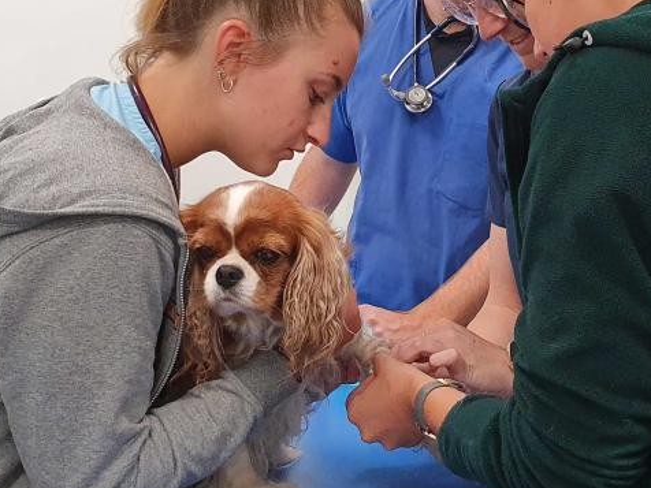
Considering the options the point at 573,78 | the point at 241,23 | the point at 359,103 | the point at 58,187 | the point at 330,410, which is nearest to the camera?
the point at 573,78

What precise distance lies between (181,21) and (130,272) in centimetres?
43

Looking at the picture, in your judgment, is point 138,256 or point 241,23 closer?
point 138,256

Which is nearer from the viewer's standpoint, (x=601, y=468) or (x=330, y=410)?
(x=601, y=468)

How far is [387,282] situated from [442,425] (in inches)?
41.2

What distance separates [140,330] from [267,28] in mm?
468

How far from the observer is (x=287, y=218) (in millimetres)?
1453

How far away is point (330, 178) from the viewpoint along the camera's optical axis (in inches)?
92.8

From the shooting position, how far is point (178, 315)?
1217 mm

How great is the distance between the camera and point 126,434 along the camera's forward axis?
115 cm

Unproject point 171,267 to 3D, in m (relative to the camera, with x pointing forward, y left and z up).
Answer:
(1.18, 0.18, -0.03)

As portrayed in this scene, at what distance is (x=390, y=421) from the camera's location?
1.30m

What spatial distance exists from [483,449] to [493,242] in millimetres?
896

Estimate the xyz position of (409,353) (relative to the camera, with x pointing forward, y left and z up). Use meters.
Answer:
(1.44, -0.12, -0.16)

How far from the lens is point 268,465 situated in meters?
1.44

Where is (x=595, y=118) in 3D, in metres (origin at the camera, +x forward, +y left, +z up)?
(0.78, -0.22, 0.10)

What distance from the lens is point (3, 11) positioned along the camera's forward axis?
113 inches

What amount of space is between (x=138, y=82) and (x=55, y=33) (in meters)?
1.68

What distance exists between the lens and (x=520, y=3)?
4.27 feet

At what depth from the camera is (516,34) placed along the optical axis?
1522 mm

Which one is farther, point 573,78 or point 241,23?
point 241,23

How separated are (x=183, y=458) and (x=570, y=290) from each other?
588 millimetres

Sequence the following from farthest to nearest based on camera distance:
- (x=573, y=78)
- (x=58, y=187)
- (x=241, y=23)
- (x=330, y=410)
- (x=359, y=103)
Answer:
(x=359, y=103) > (x=330, y=410) > (x=241, y=23) > (x=58, y=187) > (x=573, y=78)
